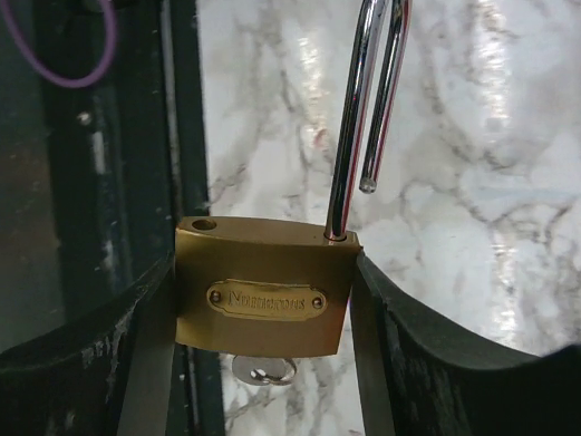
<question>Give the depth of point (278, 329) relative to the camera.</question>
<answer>About 14.3 cm.</answer>
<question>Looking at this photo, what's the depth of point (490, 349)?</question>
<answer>About 7.2 cm.</answer>
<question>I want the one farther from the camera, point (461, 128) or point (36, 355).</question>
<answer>Point (461, 128).</answer>
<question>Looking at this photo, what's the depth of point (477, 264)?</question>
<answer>About 28.6 cm.</answer>
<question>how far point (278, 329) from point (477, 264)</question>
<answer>About 19.1 cm.</answer>
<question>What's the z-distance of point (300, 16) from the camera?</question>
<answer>About 30.4 cm.</answer>
